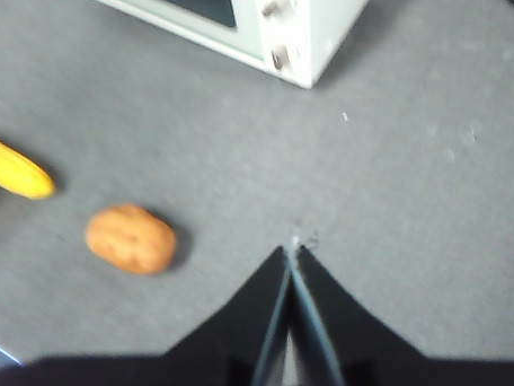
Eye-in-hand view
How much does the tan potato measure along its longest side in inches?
3.6
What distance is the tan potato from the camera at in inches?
19.6
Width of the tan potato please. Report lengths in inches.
2.3
